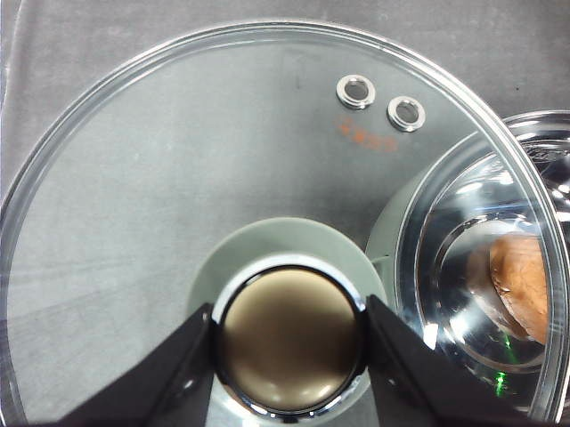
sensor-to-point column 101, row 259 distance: 412 mm
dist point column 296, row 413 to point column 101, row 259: 379 mm
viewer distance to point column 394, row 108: 434 mm
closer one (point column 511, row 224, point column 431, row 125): point column 511, row 224
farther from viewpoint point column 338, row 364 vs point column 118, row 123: point column 118, row 123
